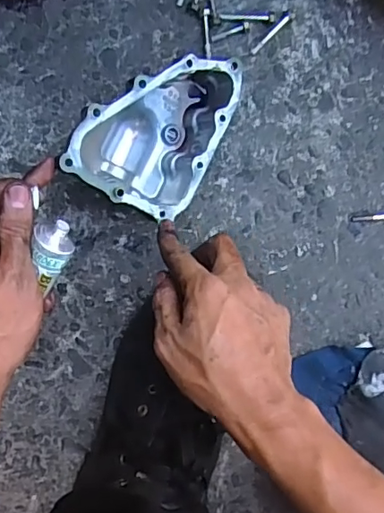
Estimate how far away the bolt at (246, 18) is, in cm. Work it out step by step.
Opposite edges: (218, 18), (274, 18)
Physical span ≈ 5.1 cm
Span in the image = 274 - 218 = 56 px
Focal length ≈ 530 px
Depth = focal length × physical span / span in the image = 530 × 5.1 / 56 = 48.3 cm
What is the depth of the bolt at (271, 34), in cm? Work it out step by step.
Opposite edges: (291, 12), (250, 53)
Physical span ≈ 5.3 cm
Span in the image = √((291 - 250)² + (53 - 12)²) = 58 px
Depth = focal length × physical span / span in the image = 530 × 5.3 / 58 = 48.4 cm
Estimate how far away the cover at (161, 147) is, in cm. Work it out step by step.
Opposite edges: (189, 54), (114, 203)
Physical span ≈ 14.2 cm
Span in the image = √((189 - 114)² + (203 - 54)²) = 167 px
Depth = focal length × physical span / span in the image = 530 × 14.2 / 167 = 45.1 cm
